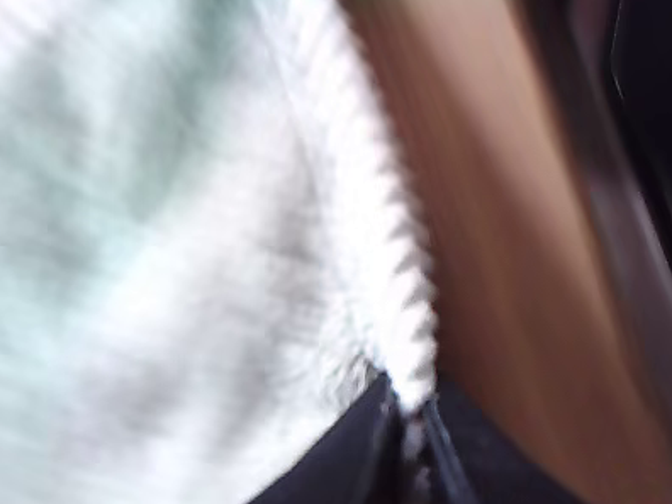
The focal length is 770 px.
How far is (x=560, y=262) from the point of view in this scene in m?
0.138

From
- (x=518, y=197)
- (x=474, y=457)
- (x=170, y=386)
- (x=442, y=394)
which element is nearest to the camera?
(x=474, y=457)

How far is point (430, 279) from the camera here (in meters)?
0.147

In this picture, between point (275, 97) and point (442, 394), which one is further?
point (275, 97)

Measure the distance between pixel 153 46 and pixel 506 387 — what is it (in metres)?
0.099

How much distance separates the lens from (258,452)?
0.155 meters

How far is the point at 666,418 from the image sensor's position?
13.1 cm

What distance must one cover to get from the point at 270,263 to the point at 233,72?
0.132 feet

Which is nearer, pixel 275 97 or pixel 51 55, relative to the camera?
pixel 275 97

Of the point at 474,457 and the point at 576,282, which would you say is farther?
the point at 576,282

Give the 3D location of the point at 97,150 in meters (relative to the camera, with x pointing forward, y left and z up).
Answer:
(0.169, 0.051, 0.022)

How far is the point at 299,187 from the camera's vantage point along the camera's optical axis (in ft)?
0.473

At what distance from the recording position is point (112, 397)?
0.170 metres

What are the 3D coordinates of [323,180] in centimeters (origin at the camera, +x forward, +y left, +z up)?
(14.3, 0.2, 1.3)

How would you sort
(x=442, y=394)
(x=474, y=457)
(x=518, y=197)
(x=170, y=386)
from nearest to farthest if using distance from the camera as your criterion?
1. (x=474, y=457)
2. (x=442, y=394)
3. (x=518, y=197)
4. (x=170, y=386)

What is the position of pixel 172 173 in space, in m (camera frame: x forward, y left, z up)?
(0.162, 0.034, 0.016)

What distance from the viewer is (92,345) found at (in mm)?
172

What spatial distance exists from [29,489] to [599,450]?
0.127 m

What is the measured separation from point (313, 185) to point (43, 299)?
0.240 feet

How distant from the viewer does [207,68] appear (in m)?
0.157

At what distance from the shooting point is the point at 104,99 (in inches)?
6.57

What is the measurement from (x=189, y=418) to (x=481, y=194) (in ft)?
0.249
